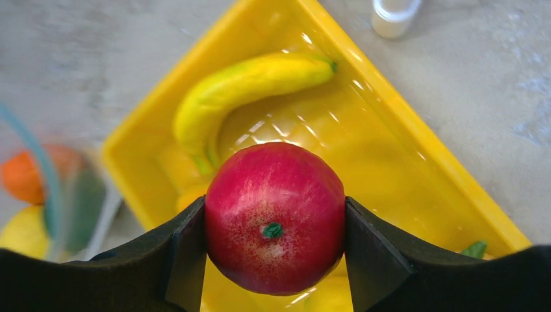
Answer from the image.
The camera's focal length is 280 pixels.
Checking: how far is the spot at (46,121) from my camera right now? No need to be exact.
Answer: 38 centimeters
In this picture, how far from the camera is the yellow tray at (416,123)? No need to be exact.
Answer: 20 centimeters
When you look at this picture and think about how far things are from the camera, which would you say is nearer, the red apple at (275,195) or the banana at (240,91)?
Answer: the red apple
Tell me how far into the scene the spot at (209,125) sits, measured from the camera. No need to be exact.
Answer: 25 centimeters
Give me the range from the camera to the spot at (167,184). No need to be exact.
Answer: 31 centimeters
Judging by depth only, is the spot at (147,238) nearer to the viewer than the spot at (455,236)?
Answer: yes
